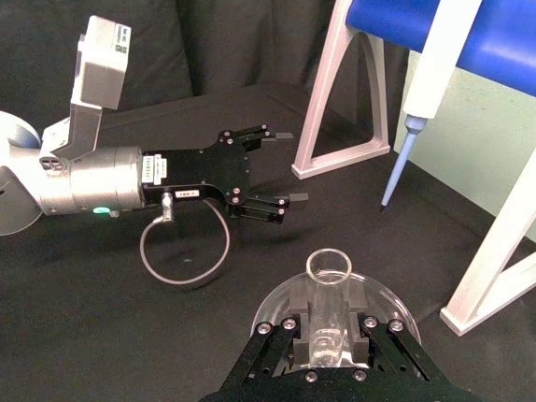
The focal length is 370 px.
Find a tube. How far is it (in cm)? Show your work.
Pixel: (324, 308)
Opposite edges: (309, 308), (346, 308)
Size in the image = 346 - 309 = 37 px
Real size ~ 1.6 cm
Depth = focal length * real size / size in the image = 370 * 1.6 / 37 = 16.0 cm
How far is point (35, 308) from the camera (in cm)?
35.0
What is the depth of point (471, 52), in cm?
30.2
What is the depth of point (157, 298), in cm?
36.1
